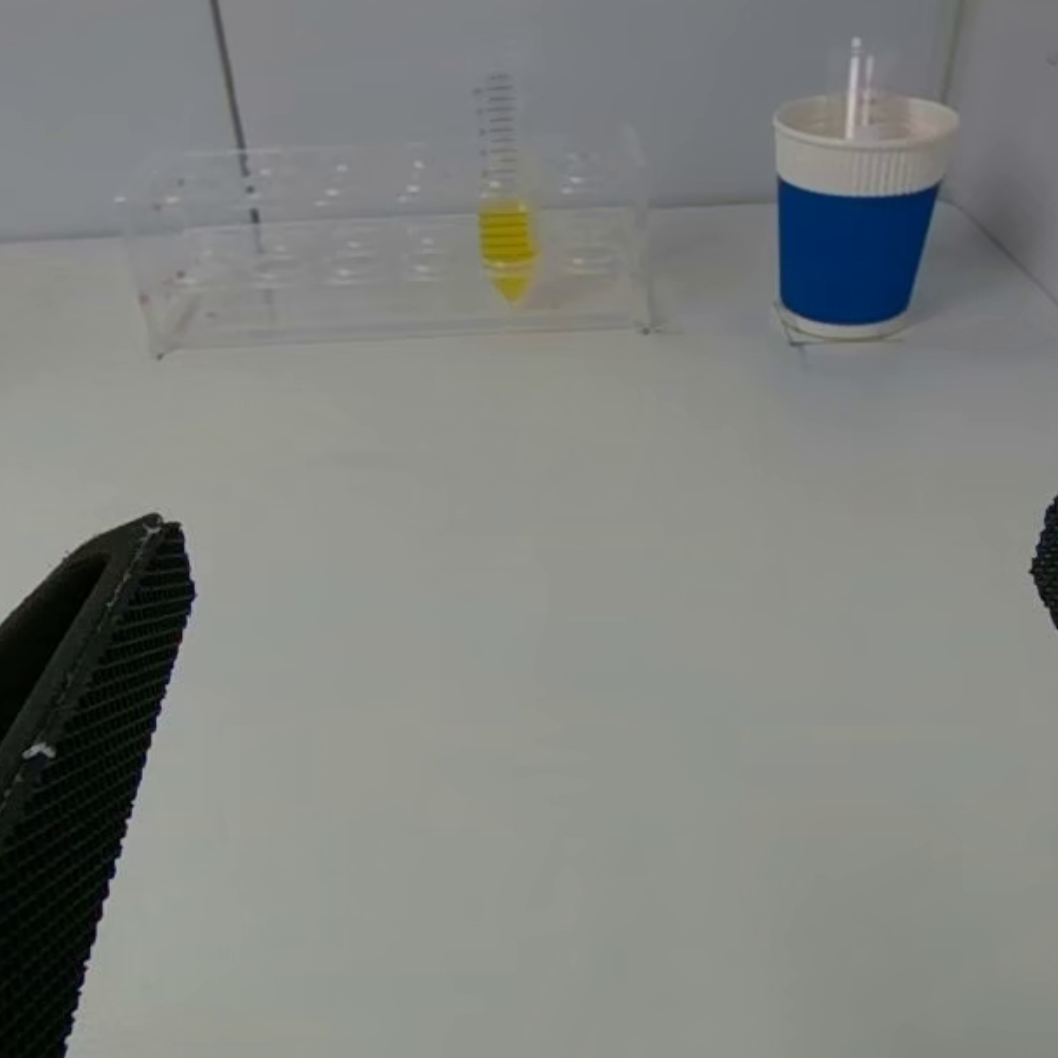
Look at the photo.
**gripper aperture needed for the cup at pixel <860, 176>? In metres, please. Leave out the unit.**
0.063

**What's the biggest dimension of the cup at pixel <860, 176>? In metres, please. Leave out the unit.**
0.101

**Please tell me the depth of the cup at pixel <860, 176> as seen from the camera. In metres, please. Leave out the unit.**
0.459

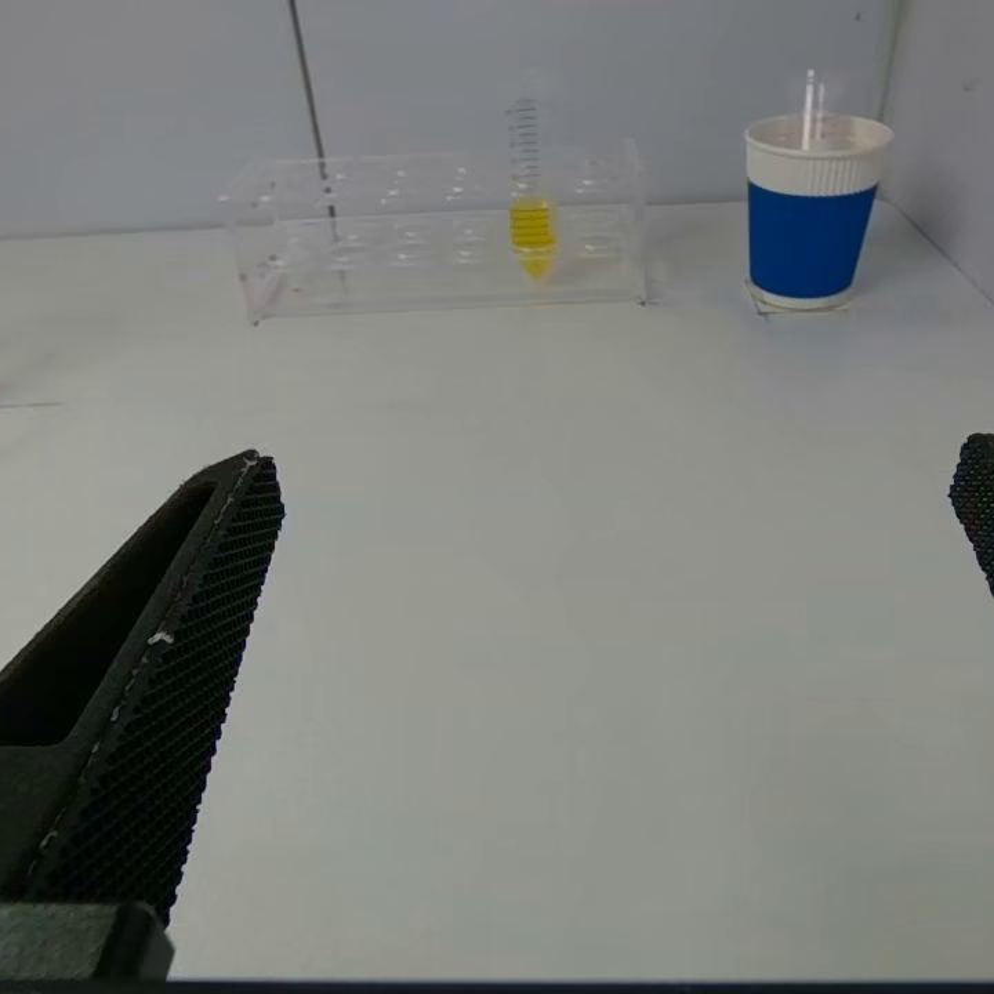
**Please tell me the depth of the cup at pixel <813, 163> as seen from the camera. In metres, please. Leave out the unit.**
0.453

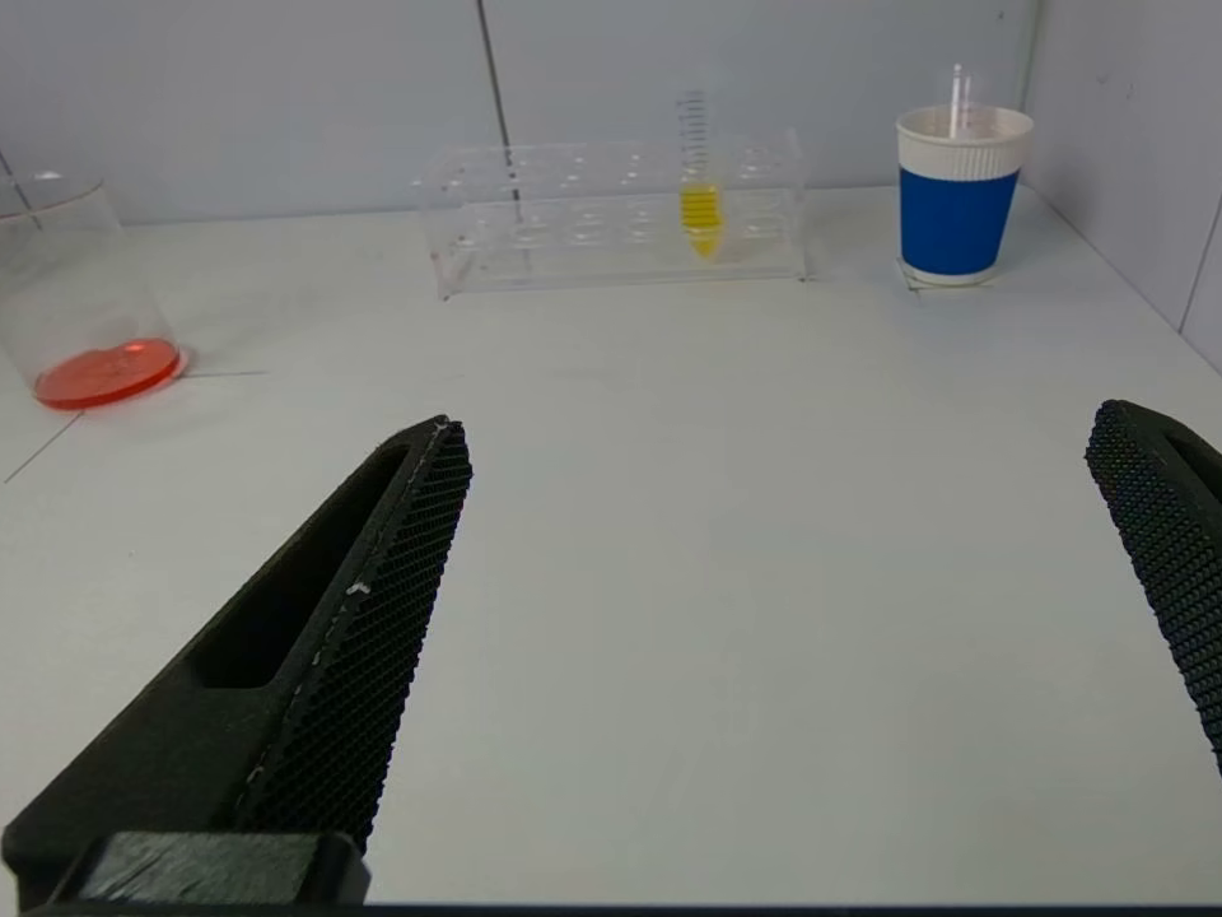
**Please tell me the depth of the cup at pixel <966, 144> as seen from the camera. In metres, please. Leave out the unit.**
0.450

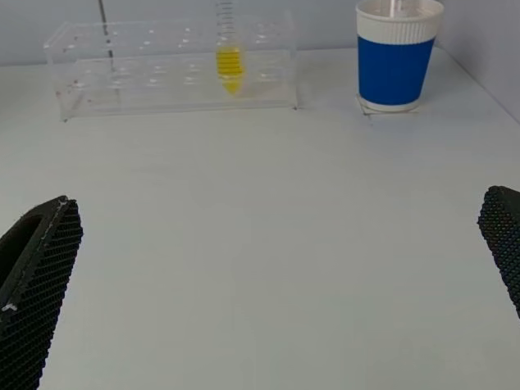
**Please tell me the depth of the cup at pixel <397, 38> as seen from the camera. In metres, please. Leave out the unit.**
0.460

